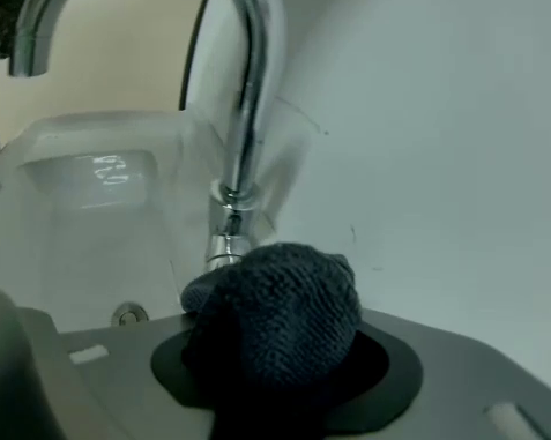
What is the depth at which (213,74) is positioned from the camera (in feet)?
1.18

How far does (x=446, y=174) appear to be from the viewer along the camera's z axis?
6.8 cm

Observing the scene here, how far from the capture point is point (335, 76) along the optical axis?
0.12m

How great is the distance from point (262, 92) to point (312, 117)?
0.08 metres

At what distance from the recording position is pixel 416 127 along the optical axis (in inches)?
3.06

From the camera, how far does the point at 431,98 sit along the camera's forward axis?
0.215 ft

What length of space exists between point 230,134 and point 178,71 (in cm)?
81.2

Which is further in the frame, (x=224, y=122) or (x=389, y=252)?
(x=224, y=122)

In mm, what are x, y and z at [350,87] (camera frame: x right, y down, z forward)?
(56, -103, 107)

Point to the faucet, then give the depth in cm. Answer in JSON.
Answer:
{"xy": [246, 76], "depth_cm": 7.7}

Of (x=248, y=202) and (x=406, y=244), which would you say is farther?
(x=248, y=202)

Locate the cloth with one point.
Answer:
(283, 315)

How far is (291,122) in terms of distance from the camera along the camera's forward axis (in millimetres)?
170

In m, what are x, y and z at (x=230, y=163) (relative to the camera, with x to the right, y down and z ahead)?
(-0.032, -0.040, 0.118)

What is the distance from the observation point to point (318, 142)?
14.3cm

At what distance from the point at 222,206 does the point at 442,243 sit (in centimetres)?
15.3

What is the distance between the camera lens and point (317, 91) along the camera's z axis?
134 millimetres

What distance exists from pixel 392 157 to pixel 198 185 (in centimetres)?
30.4

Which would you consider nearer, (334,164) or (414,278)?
(414,278)
